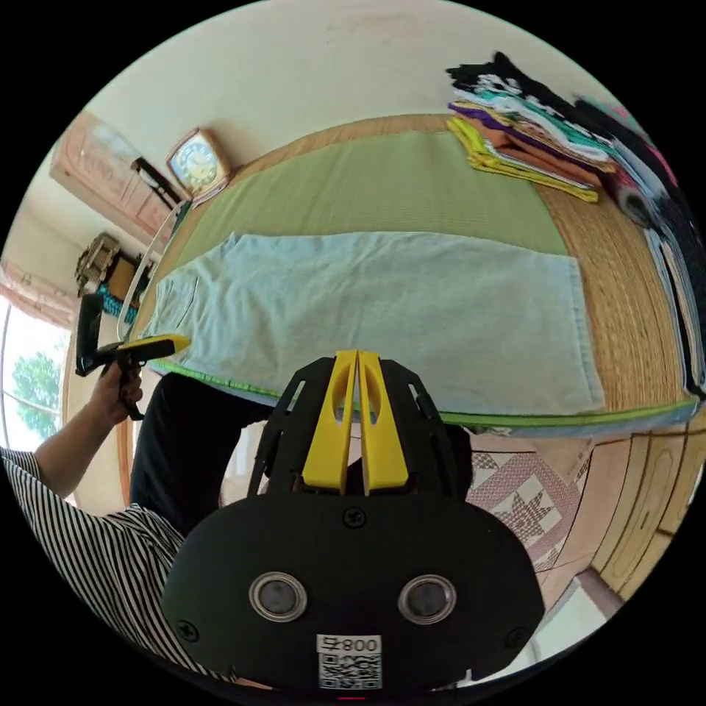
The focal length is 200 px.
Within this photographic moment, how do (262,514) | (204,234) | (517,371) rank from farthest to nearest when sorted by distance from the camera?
(204,234) > (517,371) > (262,514)

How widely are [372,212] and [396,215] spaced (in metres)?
0.048

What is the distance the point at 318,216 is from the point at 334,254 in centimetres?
14.5

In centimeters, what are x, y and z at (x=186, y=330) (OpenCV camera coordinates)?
(-40.4, -6.8, 39.3)

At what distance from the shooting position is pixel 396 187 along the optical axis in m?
0.330

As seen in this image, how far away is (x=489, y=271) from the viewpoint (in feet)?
0.769

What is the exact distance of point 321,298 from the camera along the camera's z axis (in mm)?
296

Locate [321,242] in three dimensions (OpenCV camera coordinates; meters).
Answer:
(-0.061, -0.207, 0.330)

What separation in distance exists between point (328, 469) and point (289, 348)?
250 millimetres

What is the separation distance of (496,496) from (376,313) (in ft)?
3.274

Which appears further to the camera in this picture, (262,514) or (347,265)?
(347,265)

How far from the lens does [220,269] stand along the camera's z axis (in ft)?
1.374

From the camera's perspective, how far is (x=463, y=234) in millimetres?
265

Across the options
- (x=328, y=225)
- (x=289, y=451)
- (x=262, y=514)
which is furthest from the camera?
(x=328, y=225)

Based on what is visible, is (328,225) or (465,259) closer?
(465,259)

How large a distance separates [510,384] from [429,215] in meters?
0.295

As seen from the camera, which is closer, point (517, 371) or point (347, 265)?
point (517, 371)

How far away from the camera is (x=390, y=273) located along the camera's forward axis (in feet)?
0.900

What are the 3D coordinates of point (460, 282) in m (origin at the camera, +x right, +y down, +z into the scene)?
(0.141, -0.103, 0.243)

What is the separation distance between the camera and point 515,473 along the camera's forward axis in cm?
66.8

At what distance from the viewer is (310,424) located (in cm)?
7.6

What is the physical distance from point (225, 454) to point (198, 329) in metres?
0.308

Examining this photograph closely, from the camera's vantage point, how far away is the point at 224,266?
416mm
